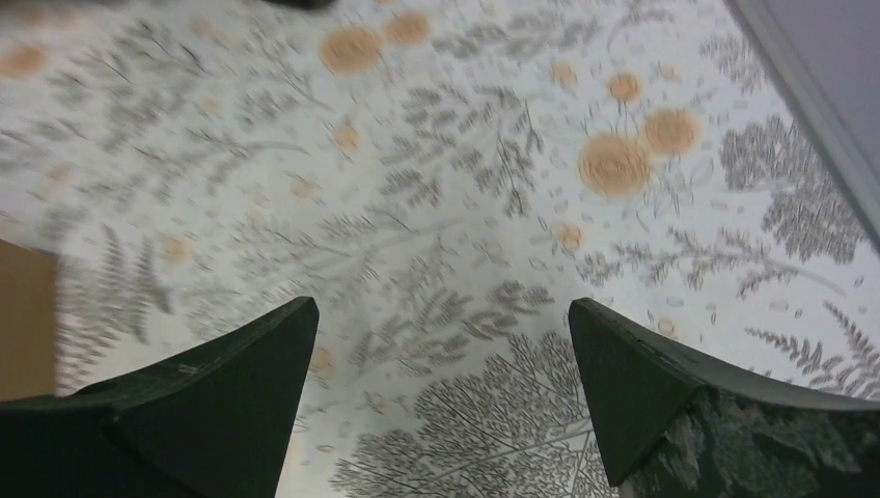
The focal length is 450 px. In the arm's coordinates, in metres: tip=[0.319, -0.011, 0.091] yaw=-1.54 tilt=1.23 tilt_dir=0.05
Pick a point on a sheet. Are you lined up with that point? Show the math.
Sheet: pixel (447, 165)
Spot straight below the gripper: (453, 346)
Error right in the picture ≈ -0.003 m
Error up in the picture ≈ 0.104 m
Picture right, in the arm's axes = (cos(yaw), sin(yaw)) = (cos(-1.54), sin(-1.54)) = (0.031, -1.000)
Picture up, in the arm's axes = (-sin(yaw), cos(yaw)) = (1.000, 0.031)
Move = error right * picture right + error up * picture up = -0.003 * (0.031, -1.000) + 0.104 * (1.000, 0.031) = (0.104, 0.006) m
Target = tip + move = (0.319, -0.011) + (0.104, 0.006) = (0.423, -0.005) m
Length of the move = sqrt(0.104^2 + 0.006^2) = 0.104 m
Lined up (within 0.02 m)? 0.104 >= 0.02, so no
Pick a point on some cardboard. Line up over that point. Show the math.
Cardboard: pixel (28, 350)
Spot straight below the gripper: (453, 346)
Error right in the picture ≈ -0.205 m
Error up in the picture ≈ -0.003 m
Picture right, in the arm's axes = (cos(yaw), sin(yaw)) = (cos(-1.54), sin(-1.54)) = (0.031, -1.000)
Picture up, in the arm's axes = (-sin(yaw), cos(yaw)) = (1.000, 0.031)
Move = error right * picture right + error up * picture up = -0.205 * (0.031, -1.000) + (-0.003) * (1.000, 0.031) = (-0.009, 0.205) m
Target = tip + move = (0.319, -0.011) + (-0.009, 0.205) = (0.310, 0.194) m
Length of the move = sqrt((-0.009)^2 + 0.205^2) = 0.205 m
Lined up already (within 0.02 m)? 0.205 >= 0.02, so no
